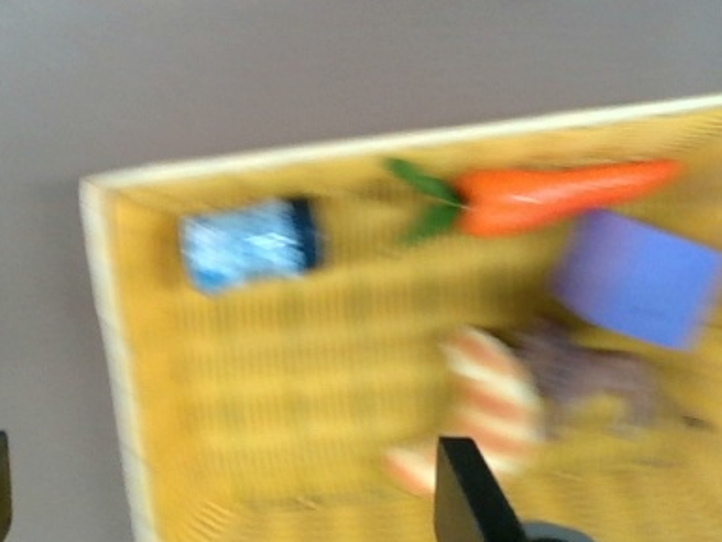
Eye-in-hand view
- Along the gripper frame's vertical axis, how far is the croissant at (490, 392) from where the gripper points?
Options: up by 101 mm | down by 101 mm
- down by 101 mm
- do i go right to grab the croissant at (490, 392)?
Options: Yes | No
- Yes
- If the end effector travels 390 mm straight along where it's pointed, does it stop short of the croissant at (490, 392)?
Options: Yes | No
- No
